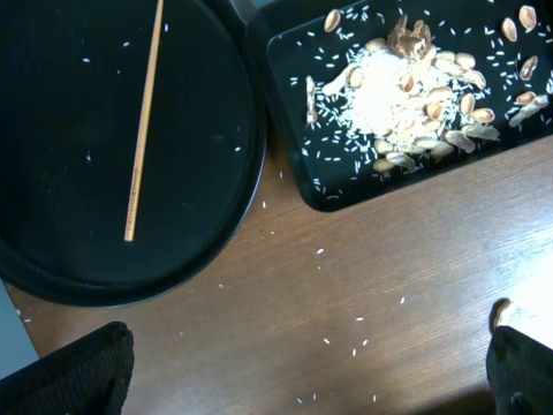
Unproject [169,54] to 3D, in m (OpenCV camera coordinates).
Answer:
(-0.105, -0.152, 0.380)

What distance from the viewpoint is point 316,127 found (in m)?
0.356

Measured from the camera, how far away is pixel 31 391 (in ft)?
0.217

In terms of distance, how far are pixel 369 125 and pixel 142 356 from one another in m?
0.333

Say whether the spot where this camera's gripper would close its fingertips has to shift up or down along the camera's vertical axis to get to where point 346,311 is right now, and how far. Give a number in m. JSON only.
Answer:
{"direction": "down", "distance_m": 0.068}

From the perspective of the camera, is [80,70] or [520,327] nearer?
[520,327]

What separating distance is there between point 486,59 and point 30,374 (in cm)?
38.2

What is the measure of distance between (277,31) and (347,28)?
0.218 ft

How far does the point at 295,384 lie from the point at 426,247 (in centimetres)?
19.0

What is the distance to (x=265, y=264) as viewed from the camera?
1.232 feet

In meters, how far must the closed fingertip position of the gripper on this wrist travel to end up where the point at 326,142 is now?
0.281

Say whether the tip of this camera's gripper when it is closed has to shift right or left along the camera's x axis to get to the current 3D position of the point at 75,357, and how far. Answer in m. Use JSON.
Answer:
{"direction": "left", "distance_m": 0.048}

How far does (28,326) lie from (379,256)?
387 mm

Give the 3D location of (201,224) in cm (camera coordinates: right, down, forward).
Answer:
(-7.4, 1.7, 38.2)

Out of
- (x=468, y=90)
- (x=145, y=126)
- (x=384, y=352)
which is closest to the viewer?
(x=468, y=90)

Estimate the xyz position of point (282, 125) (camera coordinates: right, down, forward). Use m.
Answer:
(0.007, -0.077, 0.349)

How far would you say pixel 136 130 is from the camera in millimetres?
391

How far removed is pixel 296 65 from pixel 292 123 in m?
0.056

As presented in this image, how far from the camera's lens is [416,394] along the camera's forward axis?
35.3 centimetres

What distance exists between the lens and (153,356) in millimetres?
404

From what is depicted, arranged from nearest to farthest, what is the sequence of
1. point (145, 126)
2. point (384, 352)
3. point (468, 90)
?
point (468, 90) < point (384, 352) < point (145, 126)

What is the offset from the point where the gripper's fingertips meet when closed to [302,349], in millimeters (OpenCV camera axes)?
(19, 108, 278)

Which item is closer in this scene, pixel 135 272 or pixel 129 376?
pixel 129 376

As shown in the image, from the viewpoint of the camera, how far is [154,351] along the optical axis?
0.403 metres

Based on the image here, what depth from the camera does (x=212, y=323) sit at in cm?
39.0

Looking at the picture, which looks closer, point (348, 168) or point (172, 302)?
point (348, 168)

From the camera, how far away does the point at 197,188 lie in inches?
15.01
